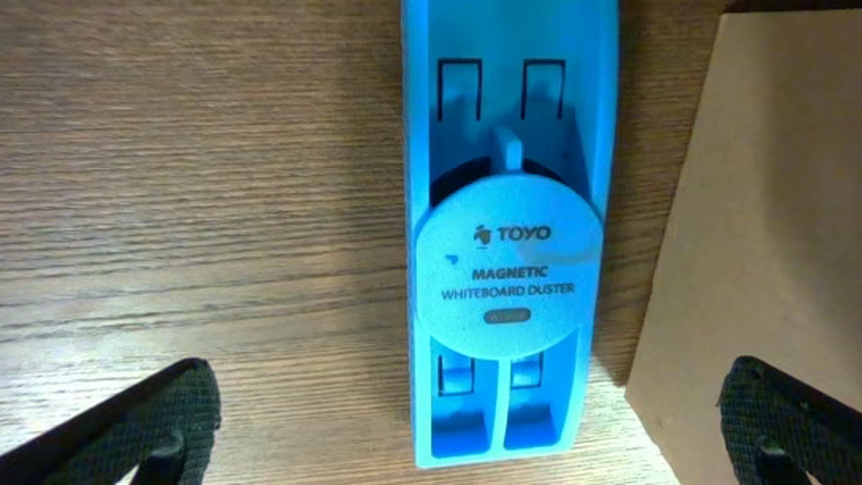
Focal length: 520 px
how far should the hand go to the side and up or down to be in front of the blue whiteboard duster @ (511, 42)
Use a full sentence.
To point right at the blue whiteboard duster @ (511, 42), I need to shift 1.0 cm to the right and 5.1 cm up.
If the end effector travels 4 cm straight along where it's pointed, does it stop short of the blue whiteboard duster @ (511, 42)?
yes
